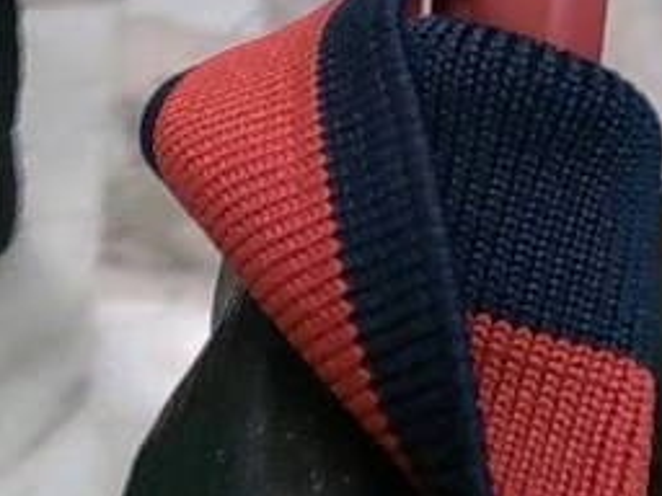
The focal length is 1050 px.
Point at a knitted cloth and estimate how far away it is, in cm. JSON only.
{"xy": [425, 192], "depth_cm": 5.7}
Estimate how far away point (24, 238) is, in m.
0.991
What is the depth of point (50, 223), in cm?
100.2
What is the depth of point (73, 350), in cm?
92.5
